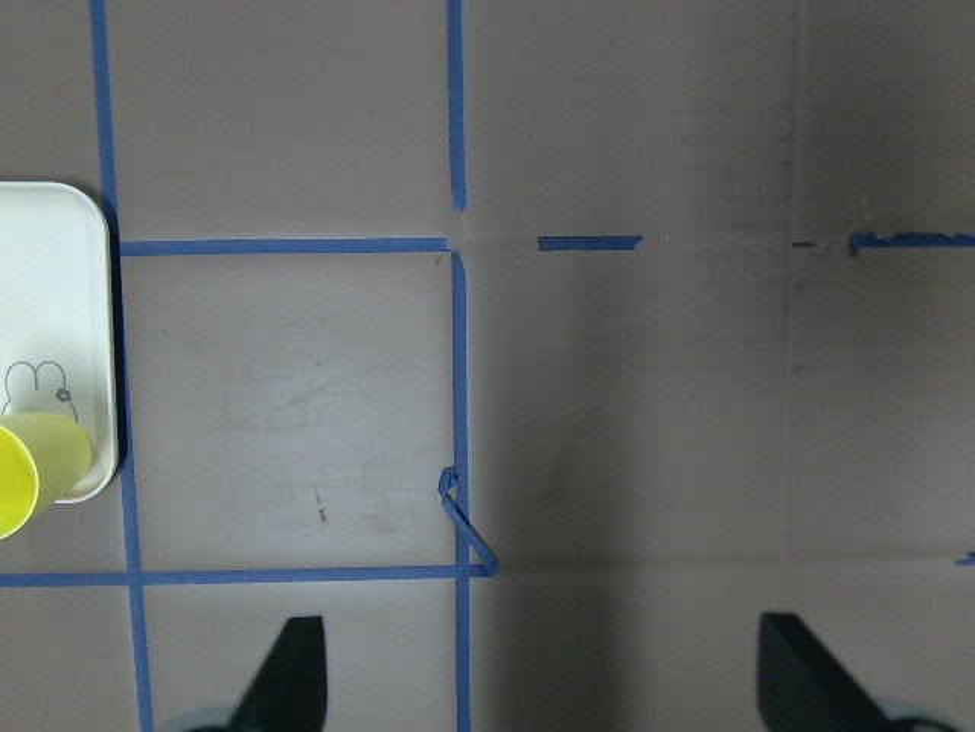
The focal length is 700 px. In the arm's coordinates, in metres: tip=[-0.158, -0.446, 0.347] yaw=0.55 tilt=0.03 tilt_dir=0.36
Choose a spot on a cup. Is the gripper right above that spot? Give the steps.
Cup: at (46, 450)
Where the gripper would land: (496, 395)
Gap right in the picture: about -0.282 m
Gap up in the picture: about -0.020 m
Picture right, in the arm's axes = (cos(yaw), sin(yaw)) = (cos(0.55), sin(0.55)) = (0.853, 0.523)
Picture up, in the arm's axes = (-sin(yaw), cos(yaw)) = (-0.523, 0.853)
Move = gap right * picture right + gap up * picture up = -0.282 * (0.853, 0.523) + (-0.020) * (-0.523, 0.853) = (-0.230, -0.165) m
Goal = tip + move = (-0.158, -0.446) + (-0.230, -0.165) = (-0.388, -0.611) m
Length of the move = sqrt((-0.230)^2 + (-0.165)^2) = 0.283 m
Lined up (within 0.02 m)? 0.283 >= 0.02, so no
